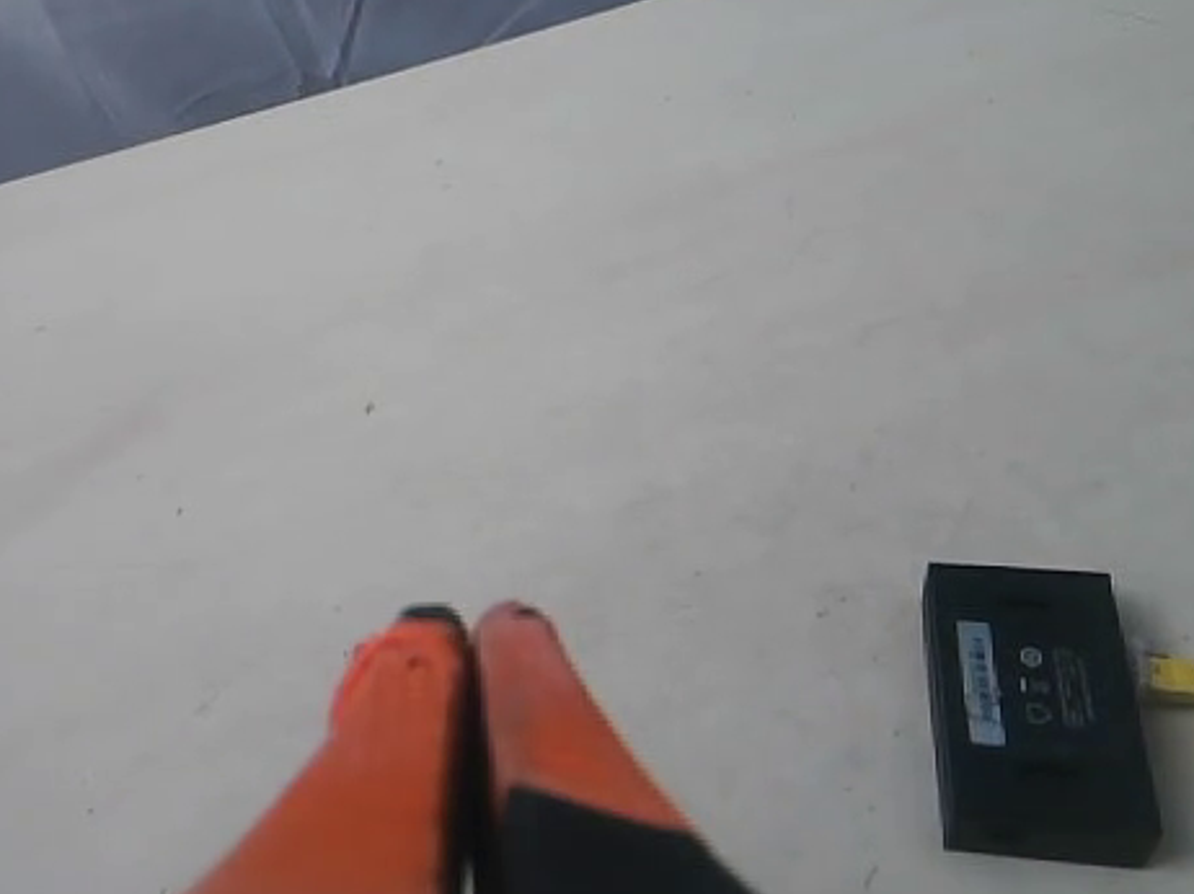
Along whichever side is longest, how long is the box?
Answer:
0.084 metres
